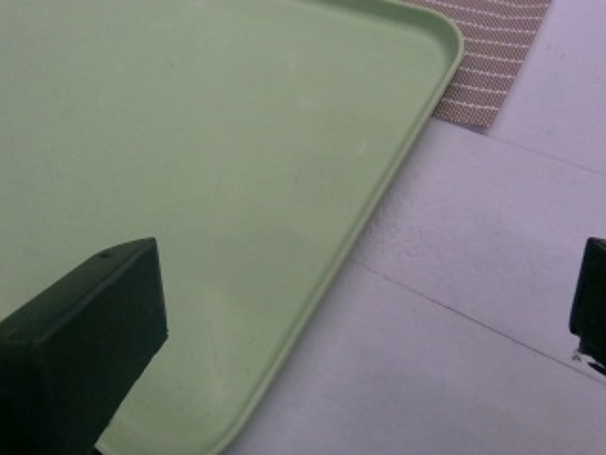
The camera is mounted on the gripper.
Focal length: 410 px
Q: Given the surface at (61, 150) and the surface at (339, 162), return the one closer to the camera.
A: The surface at (339, 162).
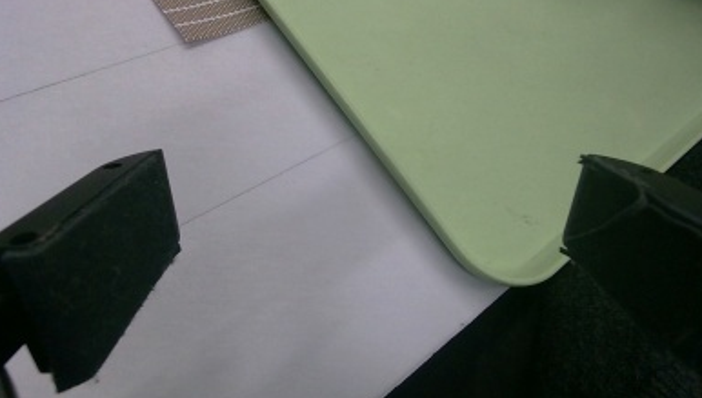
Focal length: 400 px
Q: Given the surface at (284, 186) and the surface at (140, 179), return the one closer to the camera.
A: The surface at (140, 179).
